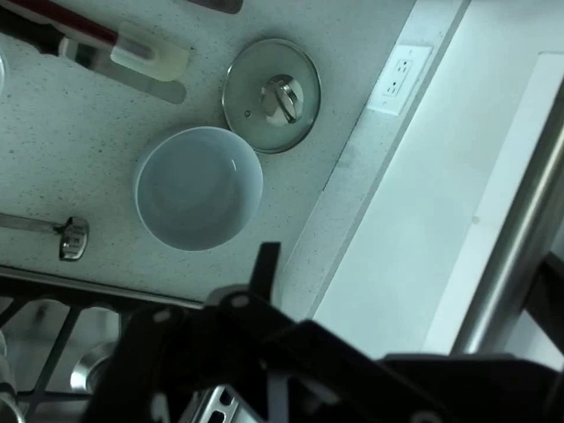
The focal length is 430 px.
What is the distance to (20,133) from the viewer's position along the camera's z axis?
523 millimetres

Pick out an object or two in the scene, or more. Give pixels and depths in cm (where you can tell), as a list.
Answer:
- metal bar handle (537,199): 13.5 cm
- glass lid (254,100)

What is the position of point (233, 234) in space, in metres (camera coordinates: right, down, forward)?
(-0.072, 0.034, 0.653)

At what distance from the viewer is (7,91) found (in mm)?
504

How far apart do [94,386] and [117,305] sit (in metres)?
0.150

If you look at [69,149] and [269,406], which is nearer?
[269,406]

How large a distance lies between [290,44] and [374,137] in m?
0.214

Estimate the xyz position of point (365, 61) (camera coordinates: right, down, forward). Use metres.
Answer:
(0.148, -0.264, 0.747)

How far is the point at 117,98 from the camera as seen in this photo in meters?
0.562

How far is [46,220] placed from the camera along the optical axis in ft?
1.866

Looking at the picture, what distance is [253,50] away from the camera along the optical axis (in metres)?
0.625

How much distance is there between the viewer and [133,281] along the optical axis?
658mm

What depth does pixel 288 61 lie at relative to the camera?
2.151 ft

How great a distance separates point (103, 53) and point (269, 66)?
0.226m

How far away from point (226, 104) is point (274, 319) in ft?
1.833

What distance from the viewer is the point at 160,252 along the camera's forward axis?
66.7 cm

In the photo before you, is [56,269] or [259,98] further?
[259,98]

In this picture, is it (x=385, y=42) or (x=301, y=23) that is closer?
(x=301, y=23)
